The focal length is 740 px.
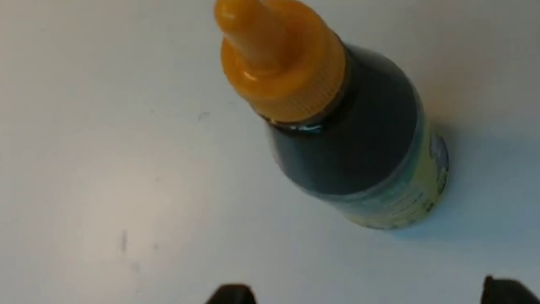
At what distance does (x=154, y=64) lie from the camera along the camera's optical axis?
0.437m

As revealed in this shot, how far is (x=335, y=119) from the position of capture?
0.236 meters

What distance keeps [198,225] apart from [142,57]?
4.30 inches

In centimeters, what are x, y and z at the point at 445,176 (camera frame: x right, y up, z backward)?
(8.3, -1.1, -34.5)

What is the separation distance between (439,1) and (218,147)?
0.140 m

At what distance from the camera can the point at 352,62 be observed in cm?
23.6

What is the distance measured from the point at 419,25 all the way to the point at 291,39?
19.2cm

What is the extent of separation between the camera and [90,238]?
42.2cm

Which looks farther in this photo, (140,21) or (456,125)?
(140,21)

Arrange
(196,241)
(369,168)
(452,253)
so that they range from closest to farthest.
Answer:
(369,168), (452,253), (196,241)

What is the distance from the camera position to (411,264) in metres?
0.346

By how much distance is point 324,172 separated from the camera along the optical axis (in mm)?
256

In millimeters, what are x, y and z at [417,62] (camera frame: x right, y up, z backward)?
(75, 46, -373)

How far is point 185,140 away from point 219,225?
0.053 meters

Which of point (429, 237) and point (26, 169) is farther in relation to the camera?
point (26, 169)

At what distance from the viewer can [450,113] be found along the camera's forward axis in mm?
359

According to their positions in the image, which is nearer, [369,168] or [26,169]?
[369,168]

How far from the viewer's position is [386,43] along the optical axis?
0.383 m

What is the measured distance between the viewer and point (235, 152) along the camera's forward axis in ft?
1.311

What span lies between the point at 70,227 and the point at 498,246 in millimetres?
235

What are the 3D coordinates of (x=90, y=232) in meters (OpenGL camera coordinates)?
(-0.098, -0.044, -0.423)

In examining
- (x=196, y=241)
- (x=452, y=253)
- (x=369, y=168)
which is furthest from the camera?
(x=196, y=241)

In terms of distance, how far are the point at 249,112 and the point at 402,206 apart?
0.126m
